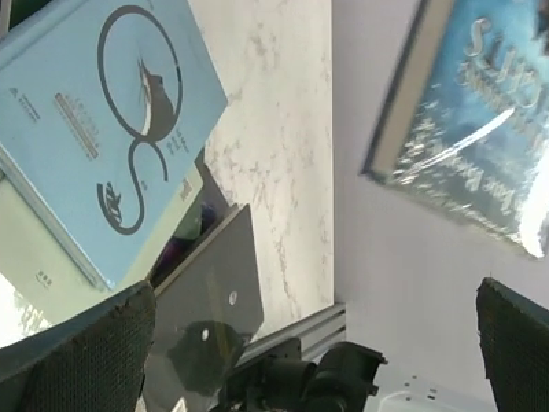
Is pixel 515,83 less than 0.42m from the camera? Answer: Yes.
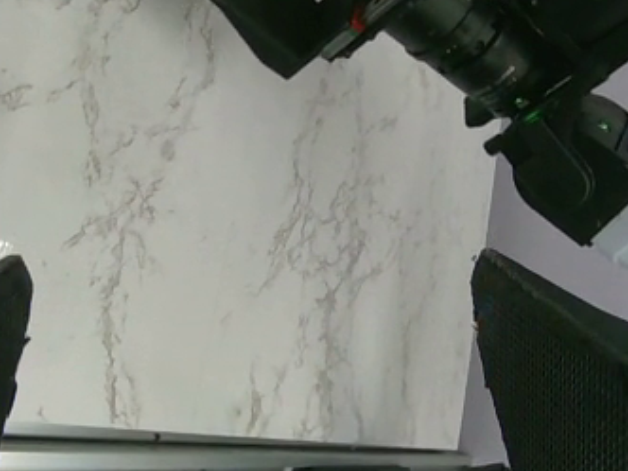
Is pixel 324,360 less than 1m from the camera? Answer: Yes.
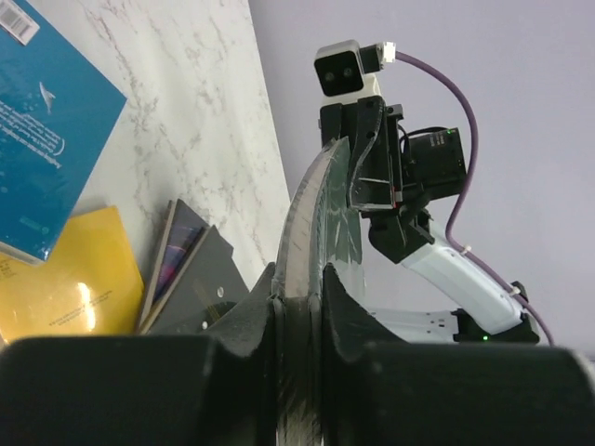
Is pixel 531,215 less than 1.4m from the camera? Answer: Yes.
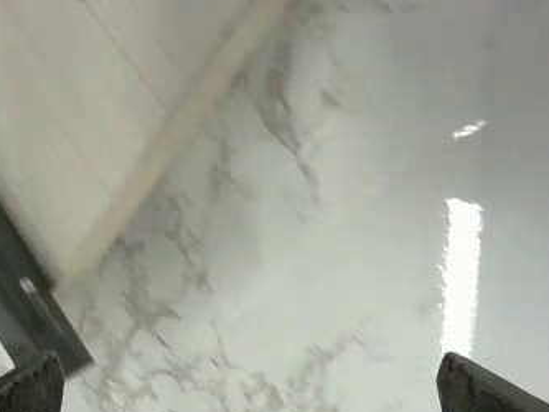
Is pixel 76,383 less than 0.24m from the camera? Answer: No.
